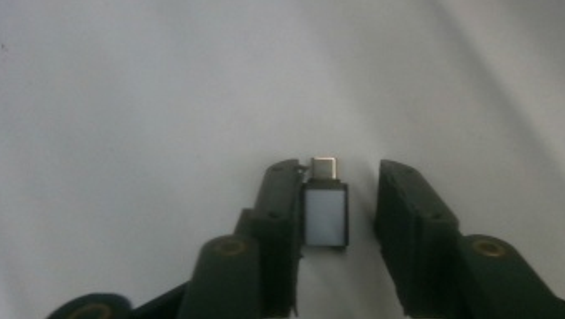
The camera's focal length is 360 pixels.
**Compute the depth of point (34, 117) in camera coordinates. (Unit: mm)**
124 millimetres

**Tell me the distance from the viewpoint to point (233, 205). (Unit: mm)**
113 millimetres

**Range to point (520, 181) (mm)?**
107 millimetres

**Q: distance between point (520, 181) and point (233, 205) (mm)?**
90 millimetres

